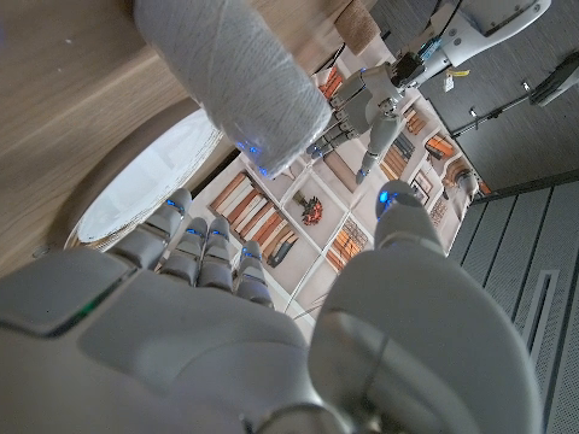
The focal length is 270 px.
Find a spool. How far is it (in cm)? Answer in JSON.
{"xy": [234, 74], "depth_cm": 11.8}
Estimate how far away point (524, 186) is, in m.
1.933
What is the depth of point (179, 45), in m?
0.120
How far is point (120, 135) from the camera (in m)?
0.207
